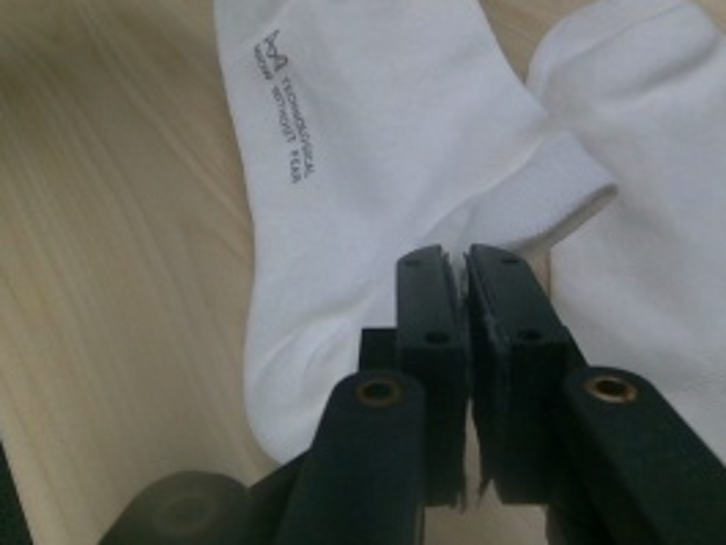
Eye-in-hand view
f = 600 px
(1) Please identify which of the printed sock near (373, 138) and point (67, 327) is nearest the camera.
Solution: printed sock near (373, 138)
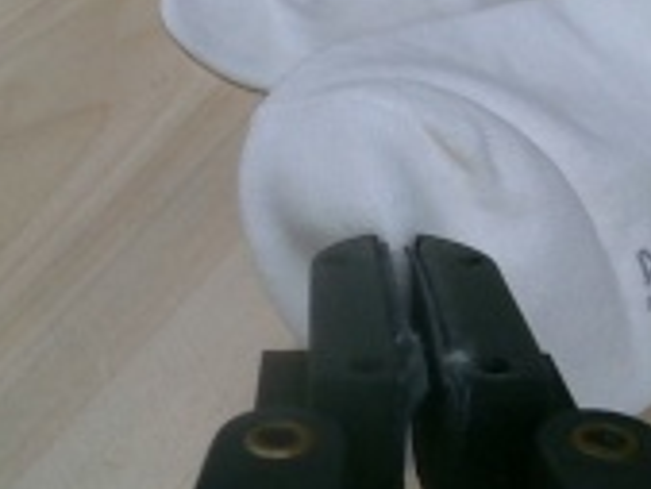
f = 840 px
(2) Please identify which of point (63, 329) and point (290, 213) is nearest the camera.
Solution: point (290, 213)
